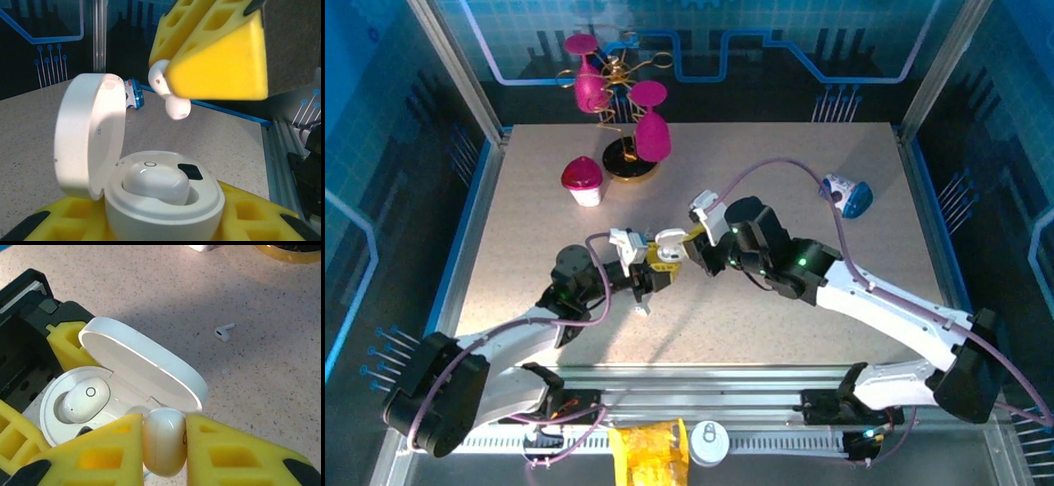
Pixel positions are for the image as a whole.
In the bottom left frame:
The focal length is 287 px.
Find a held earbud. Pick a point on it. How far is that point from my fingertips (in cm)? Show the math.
Where the fingertips would meet: at (165, 429), depth ≈ 9.3 cm
Held earbud: at (164, 440), depth ≈ 8.3 cm
Forward = object depth - fingertip depth = 8.3 - 9.3 = -1.0 cm
Right of the fingertips ≈ 0.0 cm
Down from the fingertips ≈ 0.0 cm
Total distance = √(forward² + right² + down²) = √((-1.0)² + 0.0² + 0.0²) = 1.0 cm
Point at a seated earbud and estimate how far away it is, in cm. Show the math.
Position in the image: (85, 401)
Opposite edges: (64, 421), (104, 381)
Size in pixels = √((104 - 64)² + (421 - 381)²) = 57 px
True size ≈ 2.4 cm
Distance from the camera = focal length · true size / size in pixels = 287 · 2.4 / 57 = 12.1 cm
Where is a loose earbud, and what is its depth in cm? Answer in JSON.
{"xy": [223, 332], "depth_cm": 38.0}
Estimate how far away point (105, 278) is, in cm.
47.6
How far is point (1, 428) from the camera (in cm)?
12.3
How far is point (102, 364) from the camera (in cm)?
13.4
